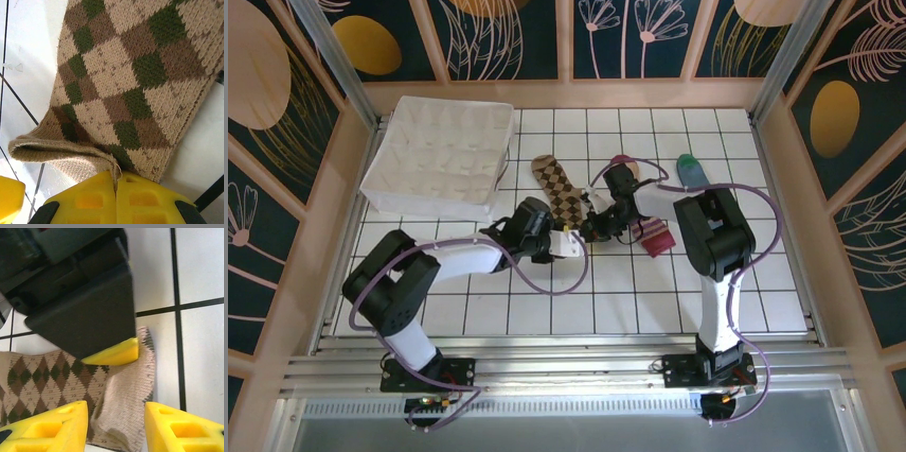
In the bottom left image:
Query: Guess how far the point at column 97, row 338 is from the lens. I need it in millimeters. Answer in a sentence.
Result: The point at column 97, row 338 lies at roughly 99 millimeters from the camera.
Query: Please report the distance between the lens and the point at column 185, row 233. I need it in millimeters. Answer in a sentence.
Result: From the viewpoint of this photo, the point at column 185, row 233 is 134 millimeters away.
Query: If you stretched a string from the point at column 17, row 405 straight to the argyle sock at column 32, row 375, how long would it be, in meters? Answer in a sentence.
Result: The distance of the point at column 17, row 405 from the argyle sock at column 32, row 375 is about 0.038 meters.
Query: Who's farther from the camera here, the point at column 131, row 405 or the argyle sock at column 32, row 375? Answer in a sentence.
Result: Of the point at column 131, row 405 and the argyle sock at column 32, row 375, the more remote from the camera is the argyle sock at column 32, row 375.
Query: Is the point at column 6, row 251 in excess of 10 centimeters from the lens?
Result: No
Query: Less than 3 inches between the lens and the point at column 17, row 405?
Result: No
